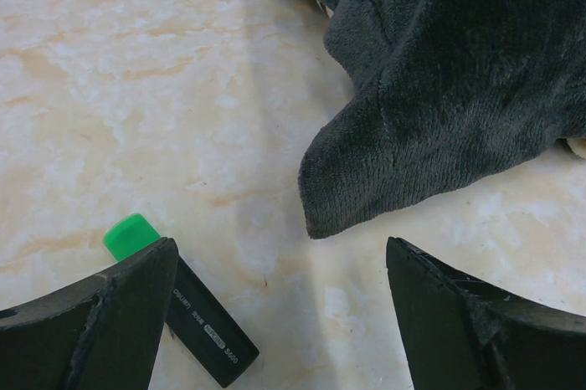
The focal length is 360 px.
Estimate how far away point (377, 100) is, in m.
0.142
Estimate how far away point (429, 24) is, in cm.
13.1
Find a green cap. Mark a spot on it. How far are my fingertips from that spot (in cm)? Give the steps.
Where the fingertips would meet: at (280, 248), depth ≈ 14.9 cm
Green cap: at (132, 233), depth ≈ 20.1 cm
Forward = object depth - fingertip depth = 20.1 - 14.9 = 5.2 cm
Right of the fingertips ≈ -8.3 cm
Down from the fingertips ≈ -0.1 cm
Total distance = √(forward² + right² + down²) = √(5.2² + (-8.3)² + (-0.1)²) = 9.8 cm
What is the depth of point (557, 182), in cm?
23.6
